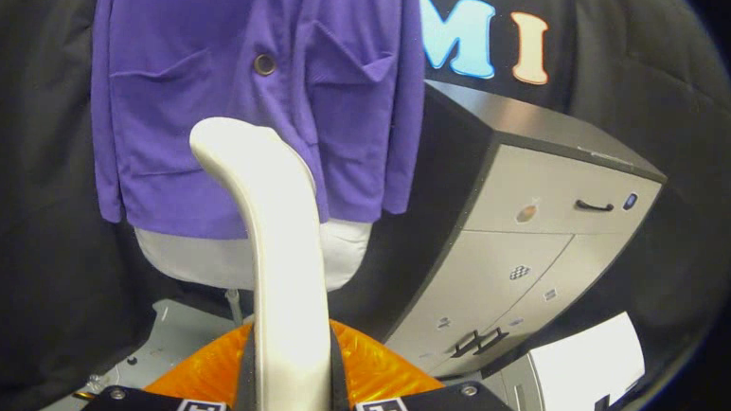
* **estimated 3D distance, the point at (229, 402) to the point at (86, 16):** 1007 mm
* **nearer the camera, the point at (436, 102) or the point at (229, 402):** the point at (229, 402)
* **the point at (86, 16) compared to the point at (254, 370), nearer:** the point at (254, 370)
* **greater camera distance (the point at (546, 226), the point at (247, 397)):** the point at (546, 226)
* **lens-to-point at (525, 115) distance:** 449 mm
* **Euclidean the point at (254, 370)–the point at (247, 397):** 19 mm
